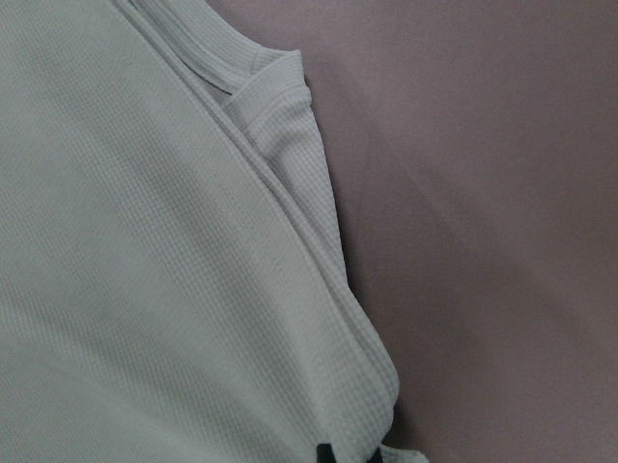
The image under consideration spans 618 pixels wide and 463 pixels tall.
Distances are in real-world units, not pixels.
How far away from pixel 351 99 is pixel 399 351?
11.3cm

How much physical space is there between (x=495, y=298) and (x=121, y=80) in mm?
197

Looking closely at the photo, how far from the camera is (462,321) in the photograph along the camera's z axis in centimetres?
19.0

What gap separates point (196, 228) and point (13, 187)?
103 mm

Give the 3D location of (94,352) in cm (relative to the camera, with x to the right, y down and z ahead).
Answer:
(-9.7, 5.5, 19.9)

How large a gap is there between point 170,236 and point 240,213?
3.3 cm

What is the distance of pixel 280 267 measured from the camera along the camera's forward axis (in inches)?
7.08

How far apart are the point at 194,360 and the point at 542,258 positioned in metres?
0.15

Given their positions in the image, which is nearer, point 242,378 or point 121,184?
point 242,378

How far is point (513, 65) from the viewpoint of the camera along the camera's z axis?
19.0cm

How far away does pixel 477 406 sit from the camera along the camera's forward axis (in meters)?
0.19

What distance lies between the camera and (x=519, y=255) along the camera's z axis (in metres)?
0.19

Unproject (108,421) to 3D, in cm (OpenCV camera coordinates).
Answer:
(-9.0, 8.6, 20.0)

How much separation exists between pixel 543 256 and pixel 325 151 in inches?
4.02

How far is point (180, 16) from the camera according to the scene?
21.2cm

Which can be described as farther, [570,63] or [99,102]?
[99,102]

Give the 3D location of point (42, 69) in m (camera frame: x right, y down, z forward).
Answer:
(-0.133, -0.080, 0.221)

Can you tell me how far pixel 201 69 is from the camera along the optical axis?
211 mm

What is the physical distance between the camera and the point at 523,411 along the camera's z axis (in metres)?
0.18

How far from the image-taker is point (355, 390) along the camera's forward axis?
0.15 m

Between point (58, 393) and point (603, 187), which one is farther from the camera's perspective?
point (58, 393)
